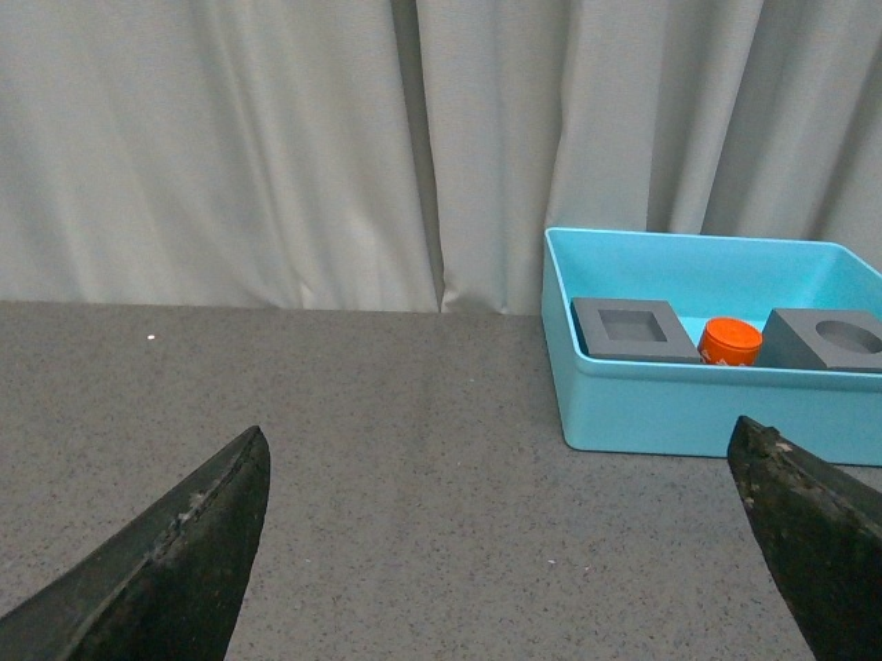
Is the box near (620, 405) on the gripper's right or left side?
right
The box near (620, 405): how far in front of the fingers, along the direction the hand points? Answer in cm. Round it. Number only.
26
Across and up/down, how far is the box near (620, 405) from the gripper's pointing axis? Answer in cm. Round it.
13 right / 19 down
